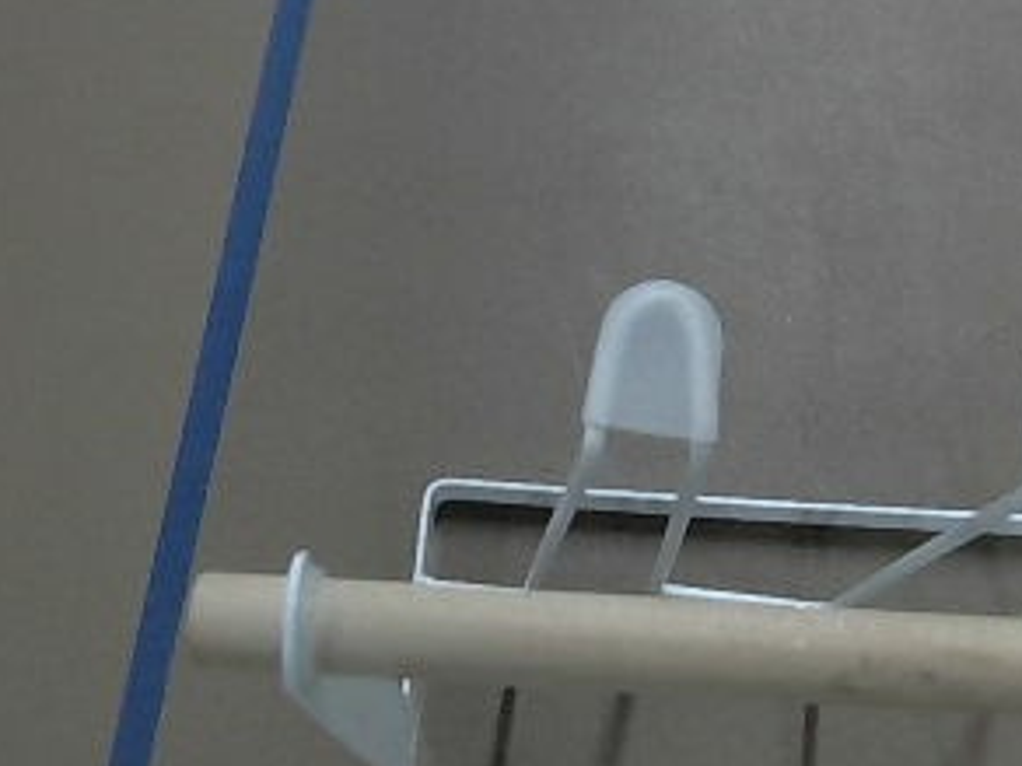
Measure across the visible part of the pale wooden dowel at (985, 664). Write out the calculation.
Actual size ≈ 1.2 cm
Edge pixels: (983, 709), (988, 622)
Apparent size = √((988 - 983)² + (709 - 622)²) = 87 px
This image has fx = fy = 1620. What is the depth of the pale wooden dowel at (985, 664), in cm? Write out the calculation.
Distance = focal length × actual size / apparent size = 1620 × 1.2 / 87 = 22.3 cm
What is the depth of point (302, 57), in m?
0.446
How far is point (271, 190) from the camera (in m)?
0.434
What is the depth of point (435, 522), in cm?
40.3
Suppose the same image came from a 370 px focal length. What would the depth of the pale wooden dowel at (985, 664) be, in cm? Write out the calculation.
Distance = focal length × actual size / apparent size = 370 × 1.2 / 87 = 5.1 cm
